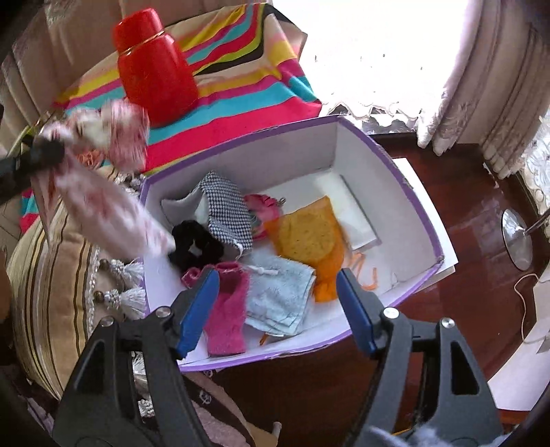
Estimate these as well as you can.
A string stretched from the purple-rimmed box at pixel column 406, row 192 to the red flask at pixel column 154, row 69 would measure 0.40 meters.
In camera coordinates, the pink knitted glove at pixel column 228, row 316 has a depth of 0.23 meters.
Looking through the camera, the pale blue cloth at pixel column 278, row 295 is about 0.25 meters away.
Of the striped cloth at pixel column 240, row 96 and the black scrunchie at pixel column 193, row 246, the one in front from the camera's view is the black scrunchie.
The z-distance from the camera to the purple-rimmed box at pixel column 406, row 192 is 0.21 meters.
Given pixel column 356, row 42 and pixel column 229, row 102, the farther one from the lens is pixel column 356, row 42.
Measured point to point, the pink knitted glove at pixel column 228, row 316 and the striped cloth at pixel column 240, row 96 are 0.36 meters apart.
